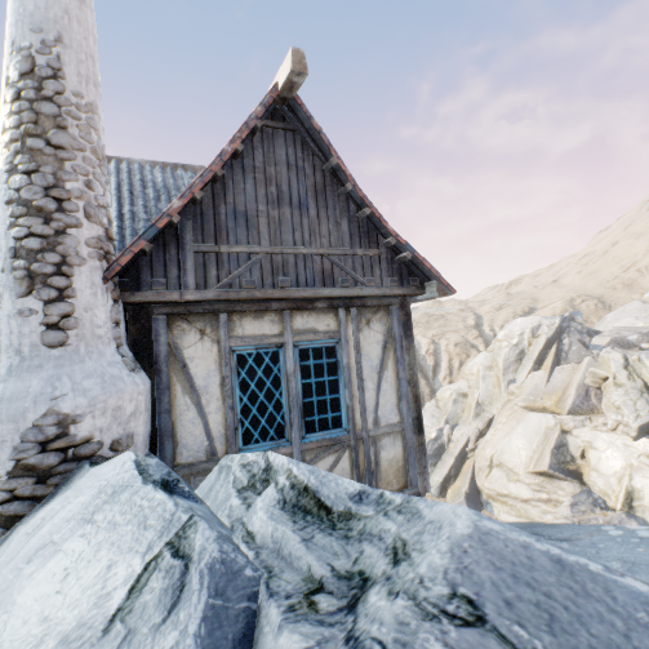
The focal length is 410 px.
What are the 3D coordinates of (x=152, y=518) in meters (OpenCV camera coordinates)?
(-0.98, 1.09, 2.40)

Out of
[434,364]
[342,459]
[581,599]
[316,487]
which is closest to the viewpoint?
[581,599]

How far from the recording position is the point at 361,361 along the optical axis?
6125 millimetres

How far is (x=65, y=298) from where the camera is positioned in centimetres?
397

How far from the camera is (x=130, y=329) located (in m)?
4.80

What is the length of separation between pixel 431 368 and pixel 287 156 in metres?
38.0

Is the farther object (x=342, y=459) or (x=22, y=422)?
(x=342, y=459)

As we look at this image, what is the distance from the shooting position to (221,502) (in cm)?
349

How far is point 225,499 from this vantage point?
3.48 meters

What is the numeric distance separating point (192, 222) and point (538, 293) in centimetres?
6332

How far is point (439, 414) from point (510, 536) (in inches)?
1327

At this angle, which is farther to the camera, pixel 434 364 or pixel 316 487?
pixel 434 364

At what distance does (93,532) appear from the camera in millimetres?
2573

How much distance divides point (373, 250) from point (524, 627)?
5.10 meters

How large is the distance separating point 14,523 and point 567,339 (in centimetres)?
3301

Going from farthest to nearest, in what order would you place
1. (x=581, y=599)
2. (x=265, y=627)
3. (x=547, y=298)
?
(x=547, y=298)
(x=265, y=627)
(x=581, y=599)

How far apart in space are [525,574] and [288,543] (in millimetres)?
1155

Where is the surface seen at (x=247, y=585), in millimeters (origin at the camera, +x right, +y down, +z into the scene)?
(-366, 1220, 2008)

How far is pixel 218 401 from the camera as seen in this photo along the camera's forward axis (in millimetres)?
5173

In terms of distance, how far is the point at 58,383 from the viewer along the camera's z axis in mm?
3776

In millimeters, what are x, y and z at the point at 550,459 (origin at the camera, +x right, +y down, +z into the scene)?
(12899, 7671, 24269)

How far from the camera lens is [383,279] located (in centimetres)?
620

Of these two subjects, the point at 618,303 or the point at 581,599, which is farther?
the point at 618,303
